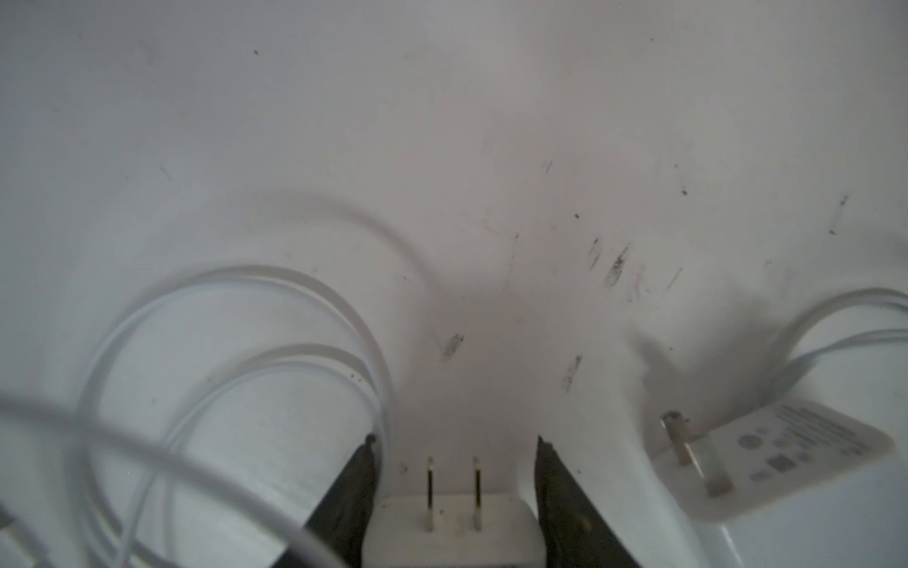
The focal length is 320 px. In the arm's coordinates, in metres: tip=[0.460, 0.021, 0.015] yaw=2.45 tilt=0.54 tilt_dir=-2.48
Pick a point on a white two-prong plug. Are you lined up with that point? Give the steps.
White two-prong plug: pixel (452, 531)
Where the gripper would land: (447, 452)
Gap right in the image ~ -0.001 m
Gap up in the image ~ -0.008 m
Image right, in the arm's axes = (cos(yaw), sin(yaw)) = (cos(2.45), sin(2.45)) = (-0.770, 0.638)
Image up, in the arm's axes = (-sin(yaw), cos(yaw)) = (-0.638, -0.770)
Move = gap right * image right + gap up * image up = -0.001 * (-0.770, 0.638) + (-0.008) * (-0.638, -0.770) = (0.006, 0.006) m
New position = tip + move = (0.460, 0.021) + (0.006, 0.006) = (0.466, 0.027) m
Length of the move = sqrt(0.006**2 + 0.006**2) = 0.008 m
Lined up (within 0.02 m)? 0.008 < 0.02, so yes
